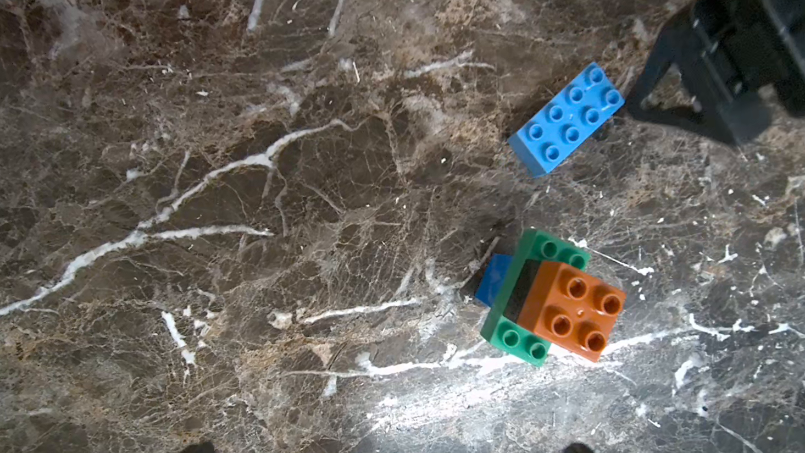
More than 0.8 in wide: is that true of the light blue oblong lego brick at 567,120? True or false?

true

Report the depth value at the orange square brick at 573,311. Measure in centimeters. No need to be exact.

16 cm

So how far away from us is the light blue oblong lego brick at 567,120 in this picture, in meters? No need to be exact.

0.23 m

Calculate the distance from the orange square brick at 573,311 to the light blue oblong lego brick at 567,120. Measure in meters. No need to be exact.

0.13 m

